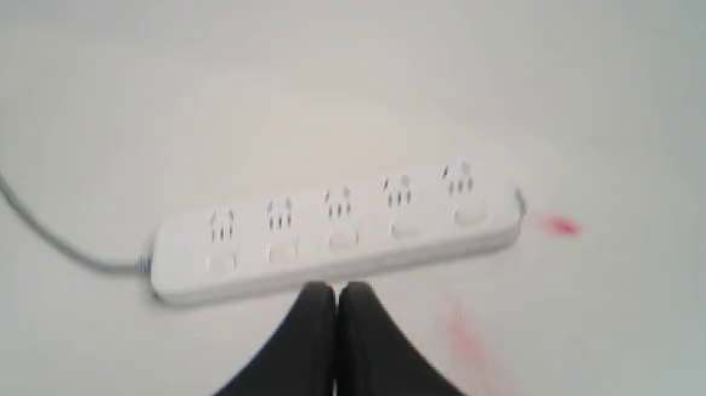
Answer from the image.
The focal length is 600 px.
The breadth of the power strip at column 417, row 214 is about 6.4 cm.
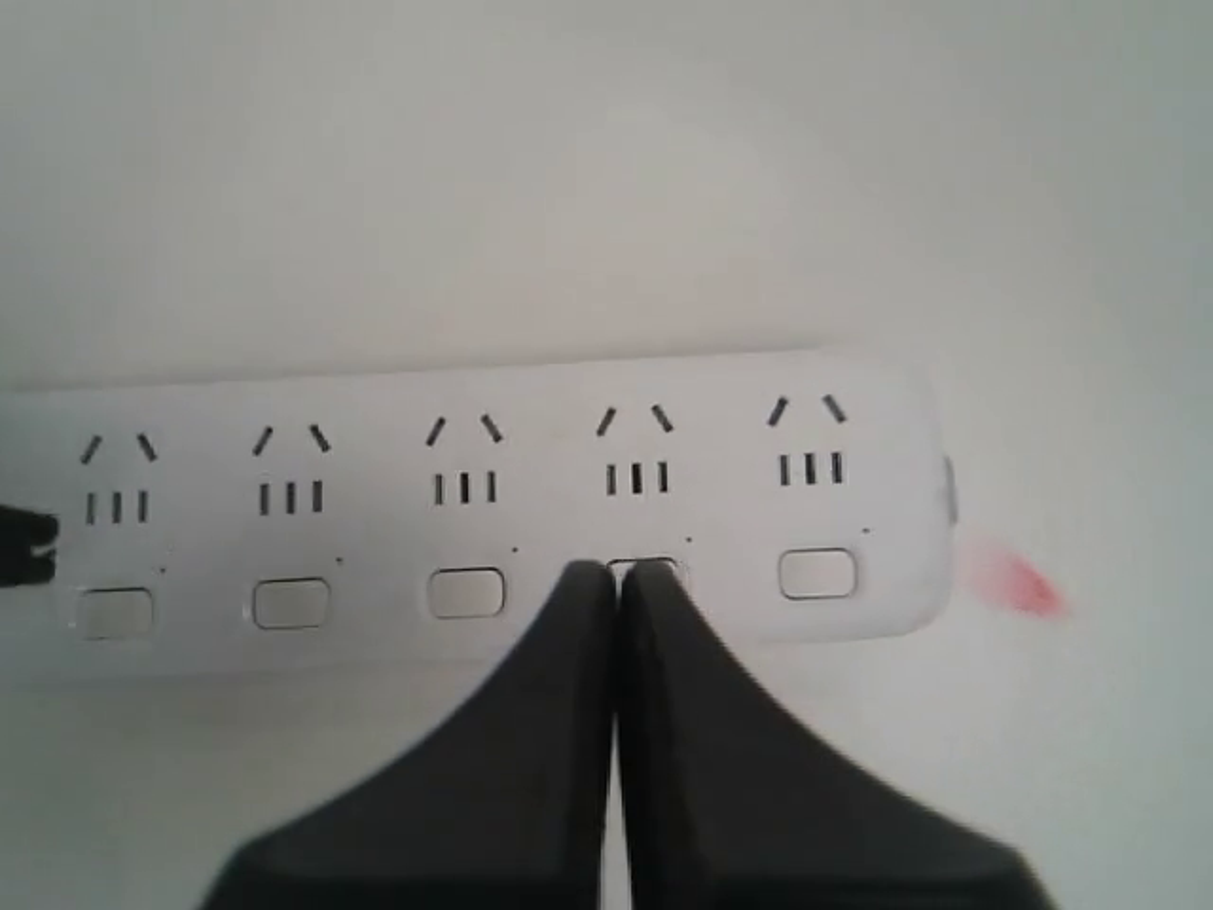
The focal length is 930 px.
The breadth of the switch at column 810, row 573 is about 1.1 cm.
